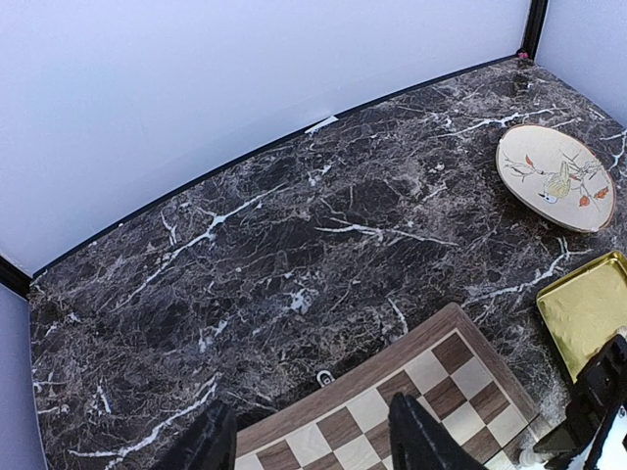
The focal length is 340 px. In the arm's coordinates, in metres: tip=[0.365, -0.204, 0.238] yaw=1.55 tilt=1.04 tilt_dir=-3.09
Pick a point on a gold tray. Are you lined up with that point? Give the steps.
Gold tray: pixel (582, 307)
Spot straight below the gripper: (340, 433)
Error right in the picture ≈ 0.287 m
Error up in the picture ≈ 0.089 m
Picture right, in the arm's axes = (cos(yaw), sin(yaw)) = (cos(1.55), sin(1.55)) = (0.021, 1.000)
Picture up, in the arm's axes = (-sin(yaw), cos(yaw)) = (-1.000, 0.021)
Move = error right * picture right + error up * picture up = 0.287 * (0.021, 1.000) + 0.089 * (-1.000, 0.021) = (-0.083, 0.289) m
Goal = tip + move = (0.365, -0.204) + (-0.083, 0.289) = (0.282, 0.085) m
Length of the move = sqrt((-0.083)^2 + 0.289^2) = 0.301 m
Lined up (within 0.02 m)? 0.301 >= 0.02, so no
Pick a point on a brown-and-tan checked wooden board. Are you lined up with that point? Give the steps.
Brown-and-tan checked wooden board: pixel (443, 362)
Spot straight below the gripper: (340, 433)
Error right in the picture ≈ 0.097 m
Error up in the picture ≈ 0.055 m
Picture right, in the arm's axes = (cos(yaw), sin(yaw)) = (cos(1.55), sin(1.55)) = (0.021, 1.000)
Picture up, in the arm's axes = (-sin(yaw), cos(yaw)) = (-1.000, 0.021)
Move = error right * picture right + error up * picture up = 0.097 * (0.021, 1.000) + 0.055 * (-1.000, 0.021) = (-0.053, 0.098) m
Goal = tip + move = (0.365, -0.204) + (-0.053, 0.098) = (0.312, -0.106) m
Length of the move = sqrt((-0.053)^2 + 0.098^2) = 0.111 m
Lined up (within 0.02 m)? 0.111 >= 0.02, so no
